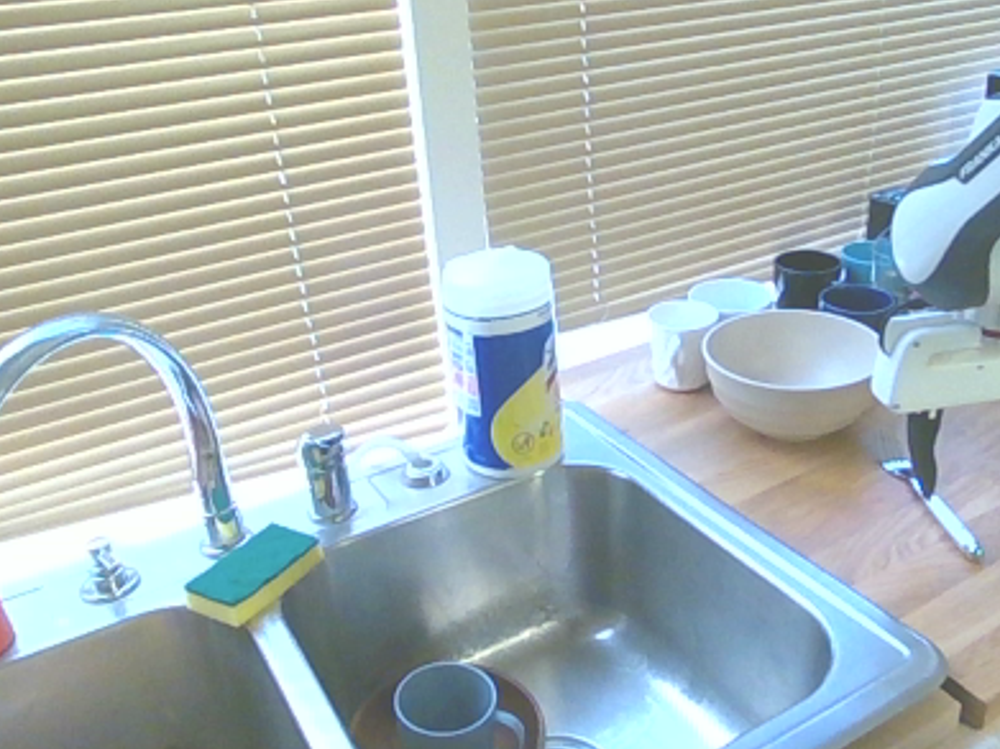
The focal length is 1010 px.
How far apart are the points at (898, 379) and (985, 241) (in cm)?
20.6
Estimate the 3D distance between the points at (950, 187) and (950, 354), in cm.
21.1
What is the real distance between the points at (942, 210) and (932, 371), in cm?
20.4
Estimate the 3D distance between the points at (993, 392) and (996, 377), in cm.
1.4
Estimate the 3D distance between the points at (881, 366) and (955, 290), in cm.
16.9
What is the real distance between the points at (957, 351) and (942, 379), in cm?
2.6
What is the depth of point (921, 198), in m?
0.669
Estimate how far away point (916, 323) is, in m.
0.803
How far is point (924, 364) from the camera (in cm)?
80.8
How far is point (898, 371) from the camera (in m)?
0.803
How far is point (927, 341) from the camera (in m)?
0.796
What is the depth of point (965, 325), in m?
0.800
